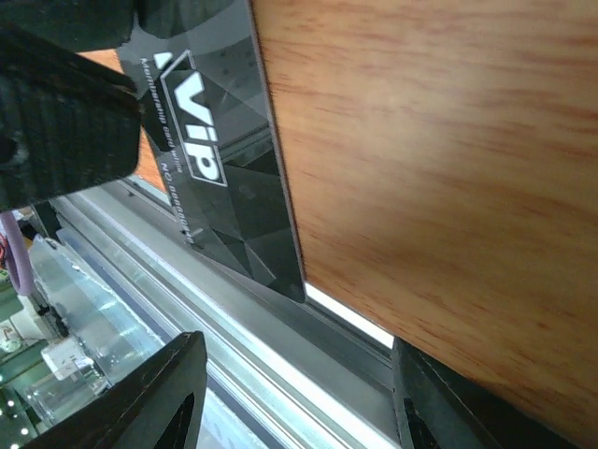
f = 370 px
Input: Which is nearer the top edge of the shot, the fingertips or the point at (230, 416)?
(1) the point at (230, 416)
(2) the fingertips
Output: 2
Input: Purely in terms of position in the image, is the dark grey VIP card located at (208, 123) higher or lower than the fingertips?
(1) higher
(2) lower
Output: 1
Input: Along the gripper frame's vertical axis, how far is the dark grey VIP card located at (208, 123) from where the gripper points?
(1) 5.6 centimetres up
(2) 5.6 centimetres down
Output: 1
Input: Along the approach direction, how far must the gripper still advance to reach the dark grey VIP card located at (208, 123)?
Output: 1.0 centimetres
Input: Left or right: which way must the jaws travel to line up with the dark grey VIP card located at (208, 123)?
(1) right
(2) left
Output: 2
